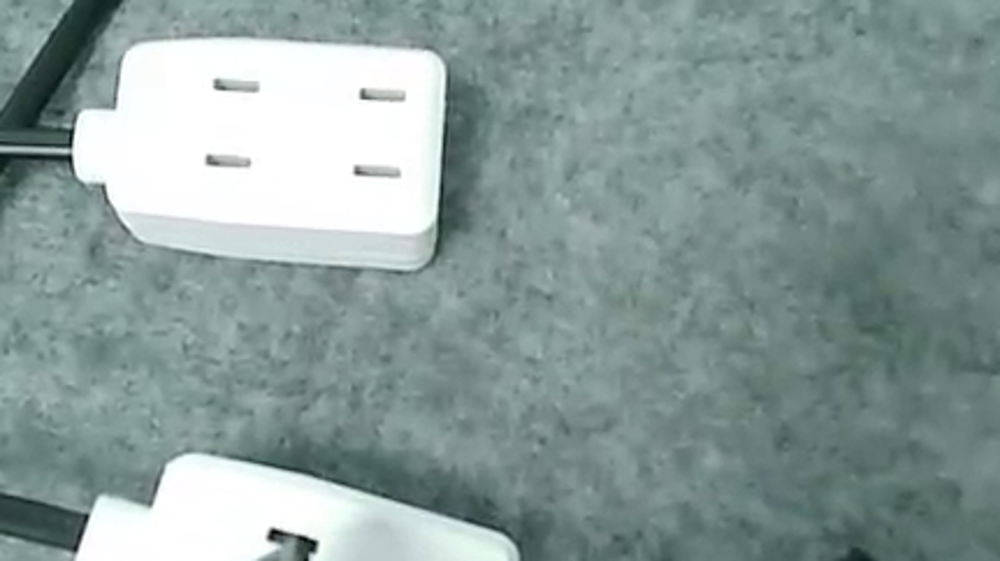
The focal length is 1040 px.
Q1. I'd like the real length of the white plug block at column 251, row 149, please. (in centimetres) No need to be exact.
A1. 6cm

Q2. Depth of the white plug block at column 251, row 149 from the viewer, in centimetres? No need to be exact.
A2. 15cm

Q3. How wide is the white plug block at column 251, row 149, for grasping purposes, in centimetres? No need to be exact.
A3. 3cm

